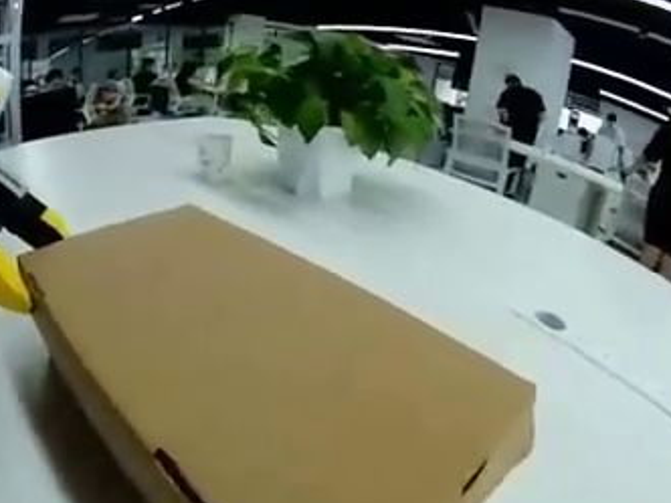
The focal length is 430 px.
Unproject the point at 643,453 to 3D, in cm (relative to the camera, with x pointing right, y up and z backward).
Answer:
(27.4, -15.4, -26.9)

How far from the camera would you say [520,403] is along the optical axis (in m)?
0.160

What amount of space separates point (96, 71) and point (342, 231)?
646.1 centimetres

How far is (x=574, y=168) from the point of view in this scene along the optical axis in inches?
110.45

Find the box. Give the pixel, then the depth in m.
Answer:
[288, 396], 0.142 m

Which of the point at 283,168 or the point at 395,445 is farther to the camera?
the point at 283,168

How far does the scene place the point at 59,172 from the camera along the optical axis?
796 mm

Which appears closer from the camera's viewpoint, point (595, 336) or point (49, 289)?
point (49, 289)

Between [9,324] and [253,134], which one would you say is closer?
[9,324]

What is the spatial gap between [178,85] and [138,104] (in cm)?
63.9

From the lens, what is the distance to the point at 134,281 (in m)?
0.215

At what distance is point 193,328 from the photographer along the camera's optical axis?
17.4 cm

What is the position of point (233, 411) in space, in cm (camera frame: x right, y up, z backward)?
(-3.4, -5.3, -13.4)

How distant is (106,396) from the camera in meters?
0.137

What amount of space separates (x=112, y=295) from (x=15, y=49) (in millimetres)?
2045

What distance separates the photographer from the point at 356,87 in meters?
0.635

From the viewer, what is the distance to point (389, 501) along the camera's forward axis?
0.353 ft

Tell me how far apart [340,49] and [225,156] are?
0.979ft
